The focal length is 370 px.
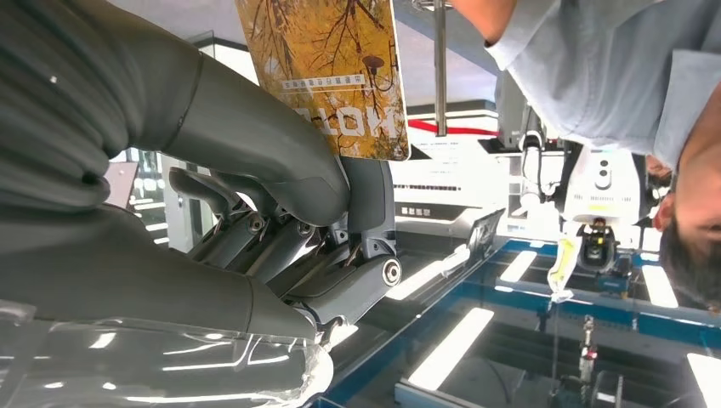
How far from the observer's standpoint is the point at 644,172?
1.601 metres

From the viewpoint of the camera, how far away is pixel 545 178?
5.962ft
